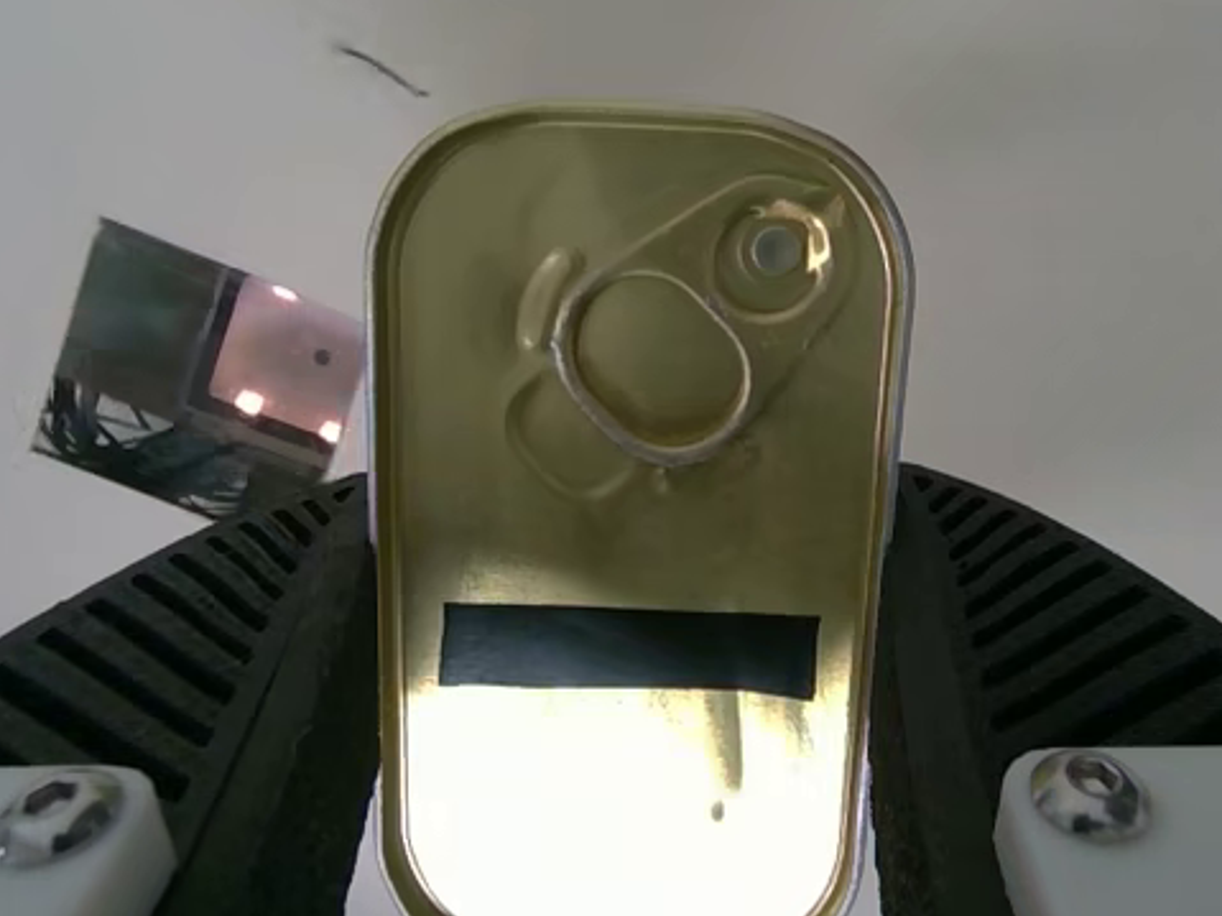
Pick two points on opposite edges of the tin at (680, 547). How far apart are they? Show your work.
Physical size ≈ 5.3 cm
Edge pixels: (378, 547), (886, 547)
Apparent size = 886 - 378 = 508 px
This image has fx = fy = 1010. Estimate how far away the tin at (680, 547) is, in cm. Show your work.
Distance = focal length · physical size / apparent size = 1010 · 5.3 / 508 = 10.5 cm
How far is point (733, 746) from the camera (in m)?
0.11
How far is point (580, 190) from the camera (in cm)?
10.0
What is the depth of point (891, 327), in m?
0.10
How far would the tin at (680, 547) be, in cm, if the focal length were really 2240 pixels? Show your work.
Distance = focal length · physical size / apparent size = 2240 · 5.3 / 508 = 23.4 cm
